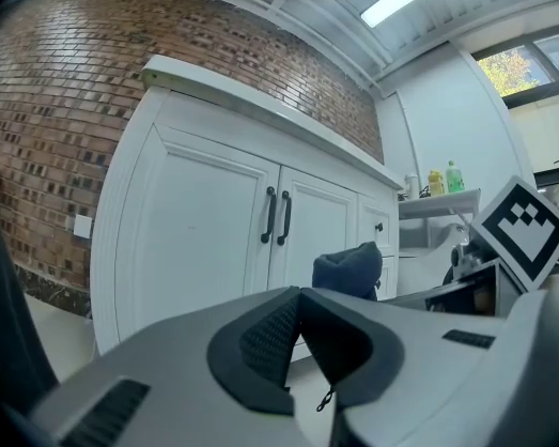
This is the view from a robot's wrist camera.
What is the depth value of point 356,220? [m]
0.505 metres.
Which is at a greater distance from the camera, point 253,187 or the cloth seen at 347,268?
Point 253,187.
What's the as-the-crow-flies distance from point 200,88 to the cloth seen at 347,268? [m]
0.415 metres.
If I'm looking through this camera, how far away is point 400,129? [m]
1.379 metres.
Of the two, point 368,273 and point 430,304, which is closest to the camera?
Point 430,304.
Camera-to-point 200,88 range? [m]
0.258 metres.
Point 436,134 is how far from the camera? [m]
1.028 metres.
